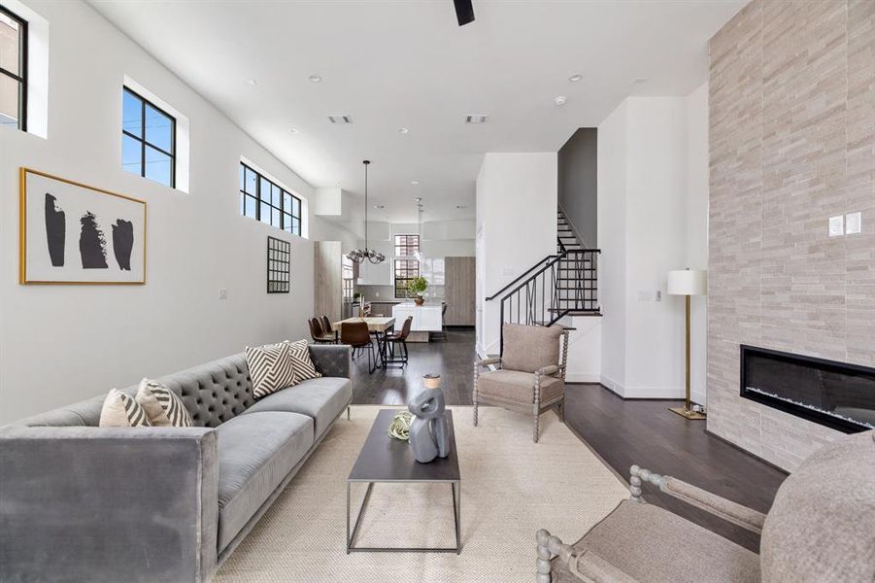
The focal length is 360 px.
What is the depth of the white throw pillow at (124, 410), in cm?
156.5
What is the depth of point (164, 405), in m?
1.77
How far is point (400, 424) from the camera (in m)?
2.15
